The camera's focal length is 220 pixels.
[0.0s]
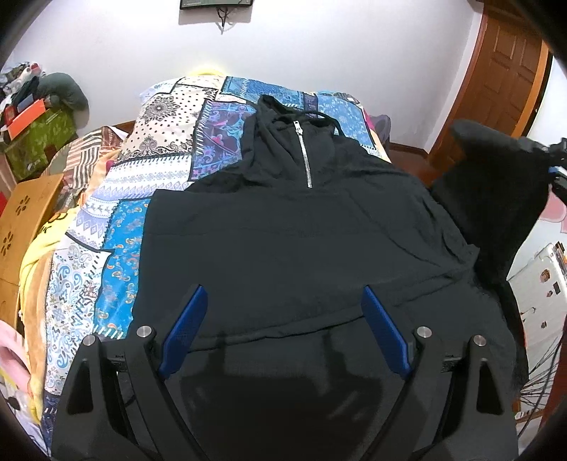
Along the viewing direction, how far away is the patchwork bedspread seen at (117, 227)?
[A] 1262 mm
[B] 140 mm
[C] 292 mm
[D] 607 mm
C
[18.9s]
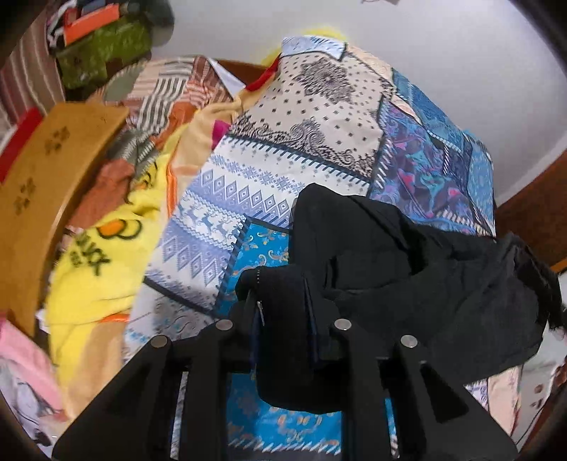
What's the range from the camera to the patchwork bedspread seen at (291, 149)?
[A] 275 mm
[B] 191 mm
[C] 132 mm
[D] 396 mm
A
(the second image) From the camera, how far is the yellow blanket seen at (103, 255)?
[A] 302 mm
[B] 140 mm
B
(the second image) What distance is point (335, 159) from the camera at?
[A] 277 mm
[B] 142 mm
A
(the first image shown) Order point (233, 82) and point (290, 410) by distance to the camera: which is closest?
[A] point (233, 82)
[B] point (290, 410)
B
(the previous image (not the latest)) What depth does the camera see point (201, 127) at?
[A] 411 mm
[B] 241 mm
A
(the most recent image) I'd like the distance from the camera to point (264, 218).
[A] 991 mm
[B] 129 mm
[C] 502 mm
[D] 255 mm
D
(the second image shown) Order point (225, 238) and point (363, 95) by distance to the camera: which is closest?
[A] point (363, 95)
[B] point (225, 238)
B
